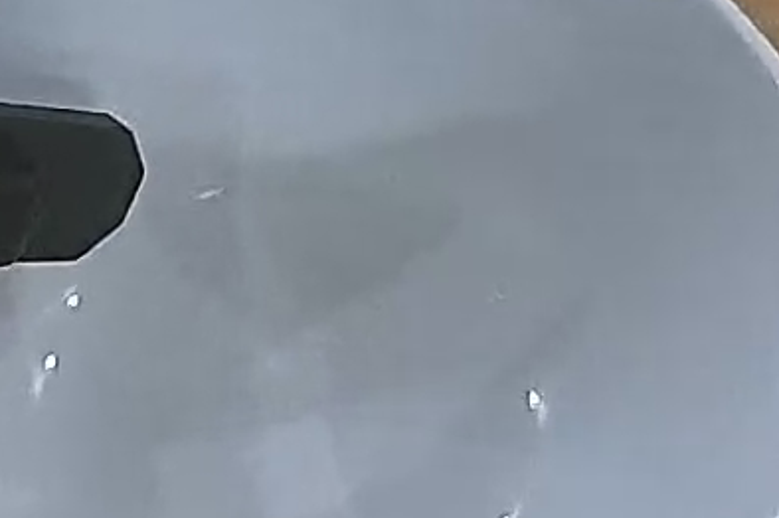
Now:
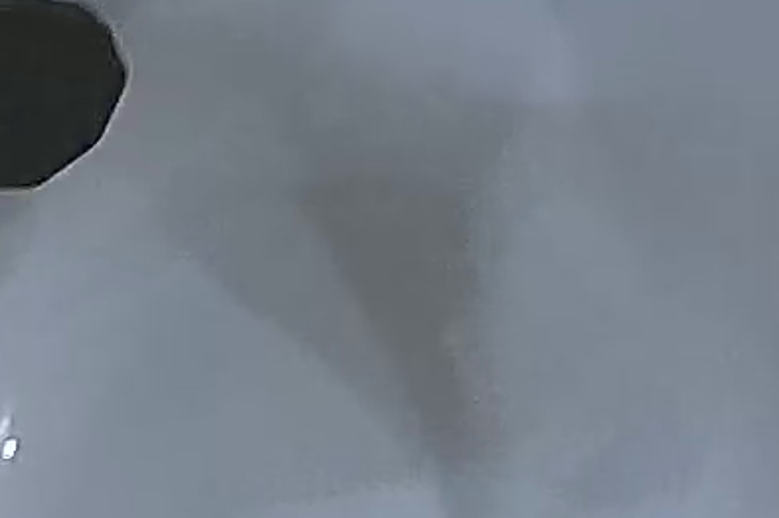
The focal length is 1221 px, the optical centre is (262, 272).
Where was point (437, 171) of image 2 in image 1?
out of view
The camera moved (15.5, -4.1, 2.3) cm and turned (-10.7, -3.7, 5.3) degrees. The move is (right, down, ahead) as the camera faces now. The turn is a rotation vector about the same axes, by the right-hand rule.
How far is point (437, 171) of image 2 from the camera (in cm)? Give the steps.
In image 1: out of view, so can't triangulate
Estimated depth ~ 12.7 cm
